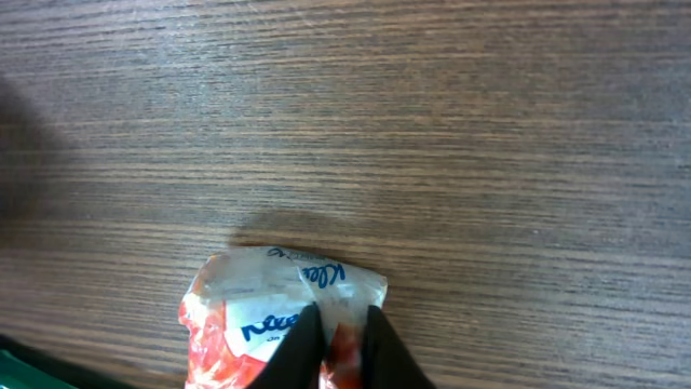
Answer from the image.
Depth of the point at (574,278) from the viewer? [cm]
9.3
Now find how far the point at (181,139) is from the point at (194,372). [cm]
6.6
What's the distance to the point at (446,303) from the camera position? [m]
0.102
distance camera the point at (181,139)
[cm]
10.3
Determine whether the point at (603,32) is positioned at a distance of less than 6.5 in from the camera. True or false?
true
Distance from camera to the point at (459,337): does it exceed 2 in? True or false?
true
